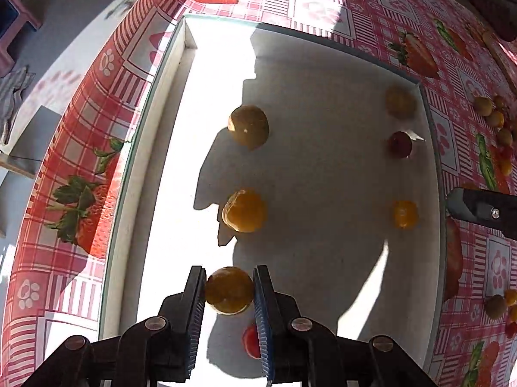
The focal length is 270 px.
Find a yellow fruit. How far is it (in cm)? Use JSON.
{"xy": [244, 213], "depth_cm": 14.4}
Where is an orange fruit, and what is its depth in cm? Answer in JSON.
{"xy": [405, 209], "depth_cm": 16.1}
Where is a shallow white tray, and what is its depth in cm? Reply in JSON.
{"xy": [330, 246], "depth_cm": 16.5}
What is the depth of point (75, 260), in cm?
14.4
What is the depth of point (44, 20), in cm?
90.1
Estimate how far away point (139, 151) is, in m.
0.145
